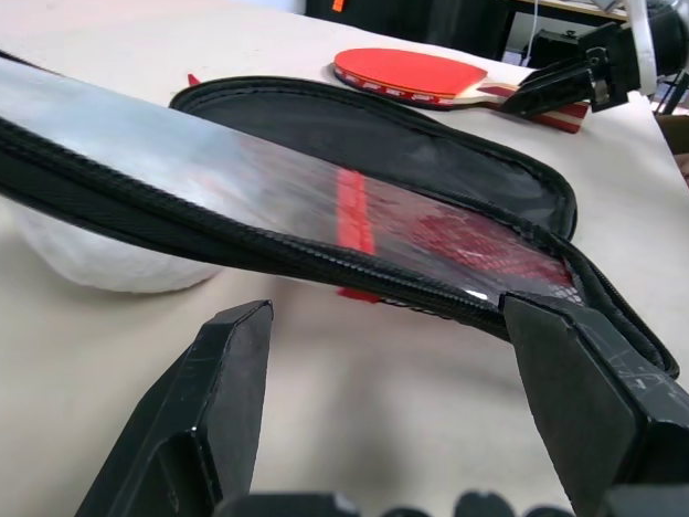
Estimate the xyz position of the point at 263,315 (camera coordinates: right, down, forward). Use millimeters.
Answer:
(-18, 13, 96)

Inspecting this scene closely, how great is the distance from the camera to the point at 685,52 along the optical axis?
1.079ft

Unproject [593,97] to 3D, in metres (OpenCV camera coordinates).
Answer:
(0.209, -0.135, 0.363)

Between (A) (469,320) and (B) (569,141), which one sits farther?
(B) (569,141)

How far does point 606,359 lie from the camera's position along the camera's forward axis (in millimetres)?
68

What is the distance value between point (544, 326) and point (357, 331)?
0.084 m

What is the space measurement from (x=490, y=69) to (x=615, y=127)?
0.652 ft

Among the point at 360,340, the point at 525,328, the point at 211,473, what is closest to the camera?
the point at 211,473

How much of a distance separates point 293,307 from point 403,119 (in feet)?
0.657

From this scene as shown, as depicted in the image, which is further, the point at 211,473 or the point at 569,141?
the point at 569,141

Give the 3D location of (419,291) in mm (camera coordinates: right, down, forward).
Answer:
(18, 8, 106)

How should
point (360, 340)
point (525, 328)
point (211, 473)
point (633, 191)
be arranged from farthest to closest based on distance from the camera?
point (633, 191), point (360, 340), point (525, 328), point (211, 473)

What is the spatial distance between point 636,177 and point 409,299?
0.313m

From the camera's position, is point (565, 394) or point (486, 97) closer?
point (565, 394)

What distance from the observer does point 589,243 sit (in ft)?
0.803

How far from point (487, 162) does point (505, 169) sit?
0.040 ft

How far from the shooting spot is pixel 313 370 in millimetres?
144

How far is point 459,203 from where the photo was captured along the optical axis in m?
0.193

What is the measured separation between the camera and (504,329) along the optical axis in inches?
4.50

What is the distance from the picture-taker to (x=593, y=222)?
0.265m

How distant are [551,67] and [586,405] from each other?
15.98 inches

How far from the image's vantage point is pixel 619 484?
2.48 inches

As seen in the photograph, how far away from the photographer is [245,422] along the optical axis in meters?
0.079
